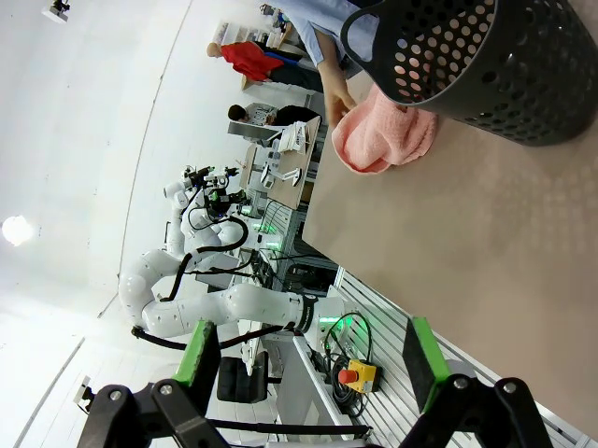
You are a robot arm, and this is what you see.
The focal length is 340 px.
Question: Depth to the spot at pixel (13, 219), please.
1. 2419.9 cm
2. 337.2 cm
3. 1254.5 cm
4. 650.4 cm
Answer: 2

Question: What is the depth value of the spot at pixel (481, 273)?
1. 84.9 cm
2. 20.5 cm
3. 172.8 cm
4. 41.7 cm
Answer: 4

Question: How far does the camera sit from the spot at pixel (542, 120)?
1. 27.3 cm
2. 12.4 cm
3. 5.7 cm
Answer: 1

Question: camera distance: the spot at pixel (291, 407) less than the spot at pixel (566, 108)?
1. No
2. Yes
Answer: 1

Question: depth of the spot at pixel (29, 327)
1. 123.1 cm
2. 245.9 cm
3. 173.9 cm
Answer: 2

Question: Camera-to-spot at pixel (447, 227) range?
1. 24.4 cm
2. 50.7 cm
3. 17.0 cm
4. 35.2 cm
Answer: 2

